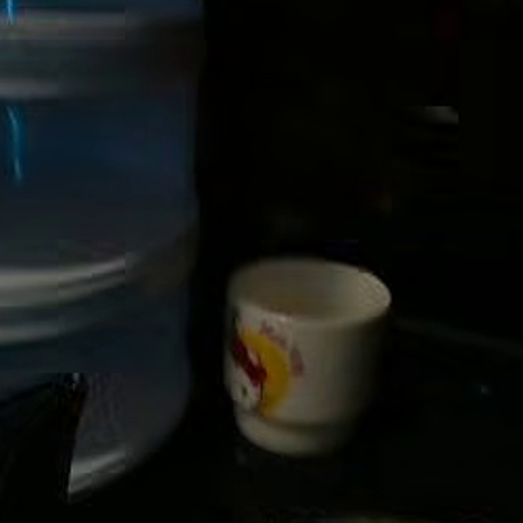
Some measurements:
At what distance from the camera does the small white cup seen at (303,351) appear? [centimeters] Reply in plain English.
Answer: From where the picture was taken, the small white cup seen at (303,351) is about 42.7 cm away.
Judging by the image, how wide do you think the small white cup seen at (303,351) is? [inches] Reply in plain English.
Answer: Side to side, the width of the small white cup seen at (303,351) is about 3.1 in.
